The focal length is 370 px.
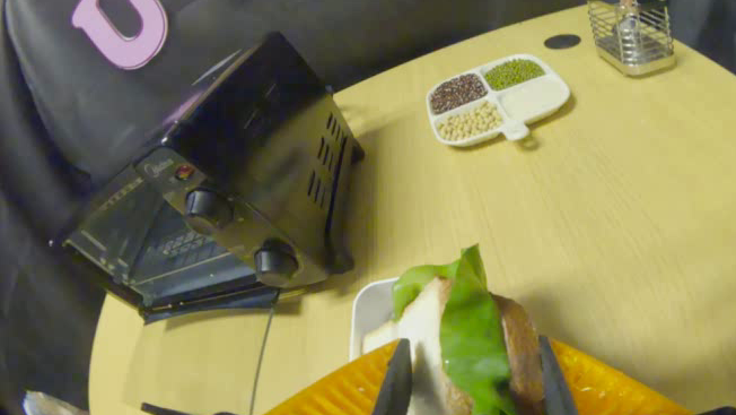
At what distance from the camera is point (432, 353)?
131 millimetres

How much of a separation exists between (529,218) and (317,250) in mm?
175

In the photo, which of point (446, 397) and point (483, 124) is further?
point (483, 124)

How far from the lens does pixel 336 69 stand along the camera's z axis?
0.648 m

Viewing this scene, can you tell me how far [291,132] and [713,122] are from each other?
15.09 inches

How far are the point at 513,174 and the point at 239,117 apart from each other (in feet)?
0.760

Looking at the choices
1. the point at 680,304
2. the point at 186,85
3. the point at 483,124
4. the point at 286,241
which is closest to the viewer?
the point at 680,304

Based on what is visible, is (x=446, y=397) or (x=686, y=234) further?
(x=686, y=234)

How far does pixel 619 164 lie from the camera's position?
244mm

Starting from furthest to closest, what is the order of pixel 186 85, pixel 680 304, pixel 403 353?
pixel 186 85
pixel 680 304
pixel 403 353

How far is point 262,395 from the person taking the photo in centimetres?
29.3

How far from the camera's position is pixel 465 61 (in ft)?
1.577

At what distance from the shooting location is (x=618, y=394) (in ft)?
0.253

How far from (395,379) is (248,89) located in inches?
10.67

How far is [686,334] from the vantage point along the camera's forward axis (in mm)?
152

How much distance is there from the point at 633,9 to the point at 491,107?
0.199 metres

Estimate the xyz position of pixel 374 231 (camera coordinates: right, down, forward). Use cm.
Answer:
(0.5, 2.5, 34.3)

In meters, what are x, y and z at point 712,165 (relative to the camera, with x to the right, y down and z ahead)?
(0.261, -0.037, 0.192)

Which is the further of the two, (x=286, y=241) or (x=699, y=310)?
(x=286, y=241)

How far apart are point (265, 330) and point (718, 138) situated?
17.89 inches

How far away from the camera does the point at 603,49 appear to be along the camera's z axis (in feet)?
1.062

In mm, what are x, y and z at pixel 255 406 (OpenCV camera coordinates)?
(-122, 207, 290)

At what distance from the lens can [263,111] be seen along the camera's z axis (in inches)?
11.81
